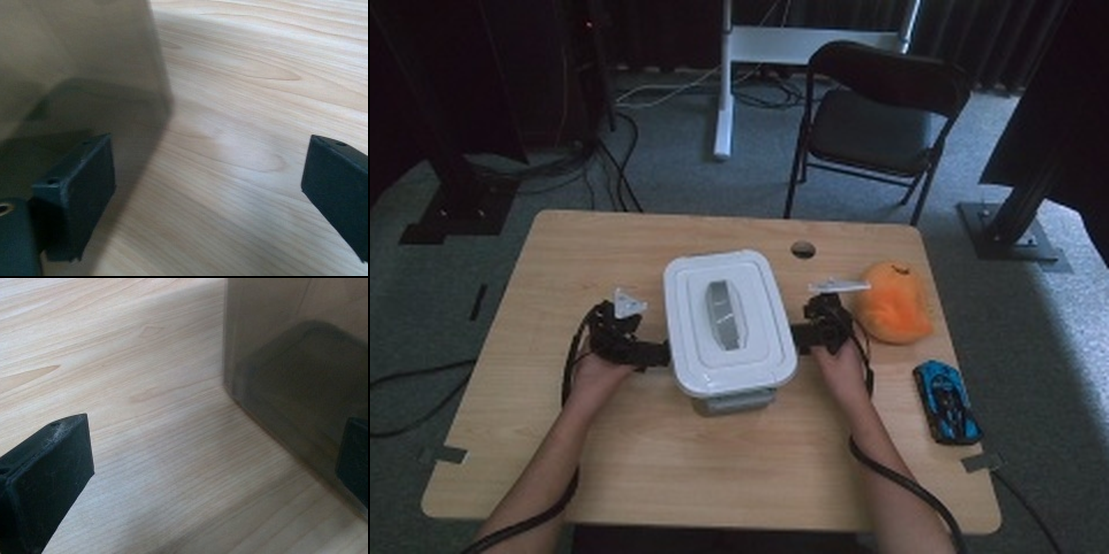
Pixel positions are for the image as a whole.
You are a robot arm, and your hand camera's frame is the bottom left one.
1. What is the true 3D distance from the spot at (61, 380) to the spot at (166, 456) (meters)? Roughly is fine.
~0.09m.
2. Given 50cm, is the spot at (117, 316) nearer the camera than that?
Yes.
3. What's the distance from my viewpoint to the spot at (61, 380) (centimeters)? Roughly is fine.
~18cm.
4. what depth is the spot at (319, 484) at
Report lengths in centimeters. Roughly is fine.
~14cm.
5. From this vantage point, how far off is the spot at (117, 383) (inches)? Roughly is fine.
~7in.
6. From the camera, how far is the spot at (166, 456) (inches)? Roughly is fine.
~6in.
